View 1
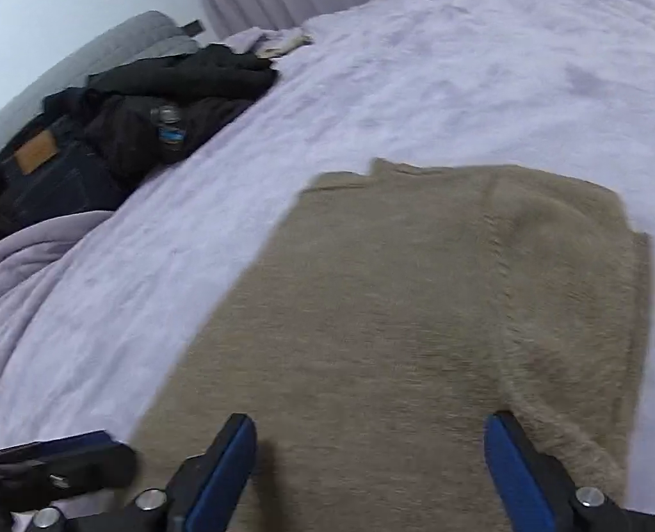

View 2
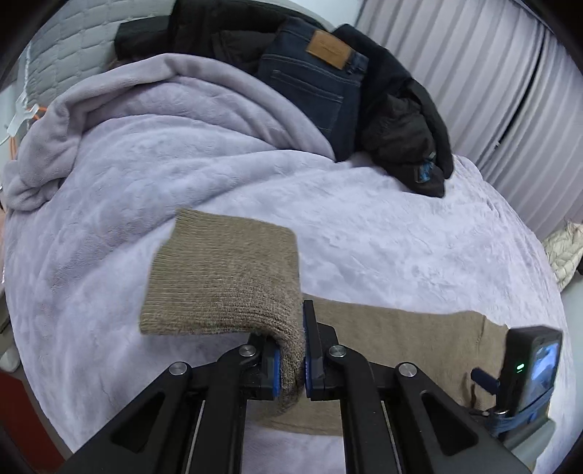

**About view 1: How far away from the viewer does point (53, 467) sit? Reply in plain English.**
0.11 metres, roughly.

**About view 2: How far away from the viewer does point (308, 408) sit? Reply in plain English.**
Somewhere near 0.14 metres.

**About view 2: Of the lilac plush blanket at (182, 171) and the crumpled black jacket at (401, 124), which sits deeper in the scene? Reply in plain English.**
The farther one is the crumpled black jacket.

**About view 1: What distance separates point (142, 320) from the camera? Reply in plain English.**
Its depth is about 0.34 metres.

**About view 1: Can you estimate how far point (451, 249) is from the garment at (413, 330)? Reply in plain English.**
Approximately 0.05 metres.

